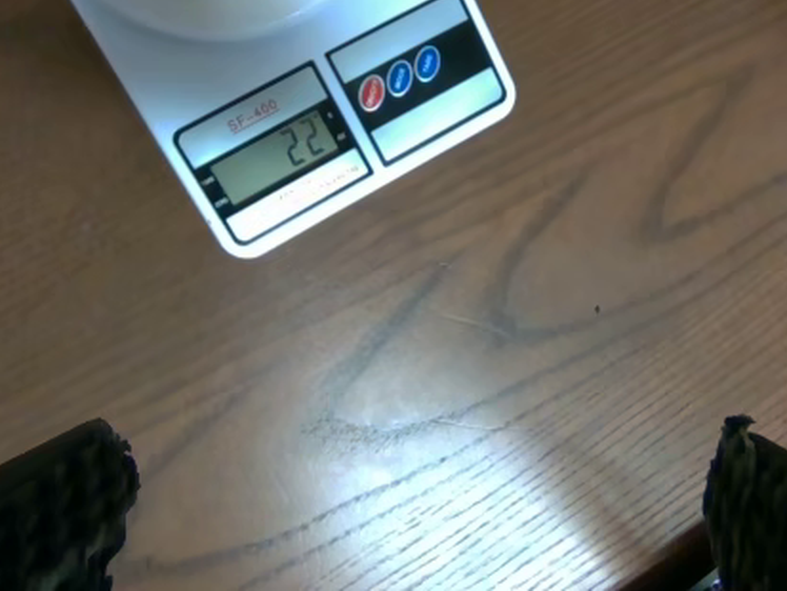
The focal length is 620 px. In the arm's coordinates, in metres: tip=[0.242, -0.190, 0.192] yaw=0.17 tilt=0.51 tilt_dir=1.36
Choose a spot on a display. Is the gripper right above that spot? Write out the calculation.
Display: pixel (300, 143)
Where the gripper would land: (336, 325)
Gap right in the picture: about -0.017 m
Gap up in the picture: about 0.082 m
Picture right, in the arm's axes = (cos(yaw), sin(yaw)) = (cos(0.17), sin(0.17)) = (0.986, 0.169)
Picture up, in the arm's axes = (-sin(yaw), cos(yaw)) = (-0.169, 0.986)
Move = gap right * picture right + gap up * picture up = -0.017 * (0.986, 0.169) + 0.082 * (-0.169, 0.986) = (-0.031, 0.078) m
New position = tip + move = (0.242, -0.190) + (-0.031, 0.078) = (0.211, -0.112) m
Length of the move = sqrt((-0.031)^2 + 0.078^2) = 0.084 m
Lined up (within 0.02 m)? 0.084 >= 0.02, so no
